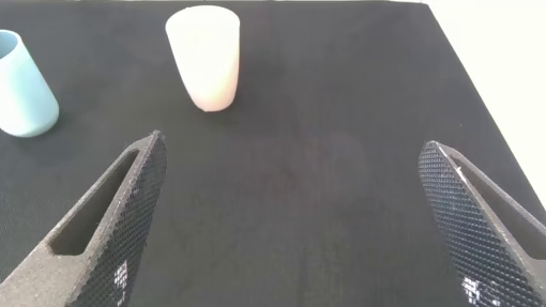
Estimate how far from the lens the surface at 289,219 is.

0.347 m

I need to know which of the surface at 51,190 and the surface at 301,119 is farther from the camera.

The surface at 301,119

Not the pixel distance, the real one: how far is the surface at 335,173 from the surface at 335,168?

0.007 m

Which is nearer to the camera, would you say: the surface at 110,43 or the surface at 49,140?

The surface at 49,140

How far does the camera sit from the surface at 335,168?

0.390 m

What's the length of the vector from the surface at 289,219 to the surface at 110,43?

0.405 m

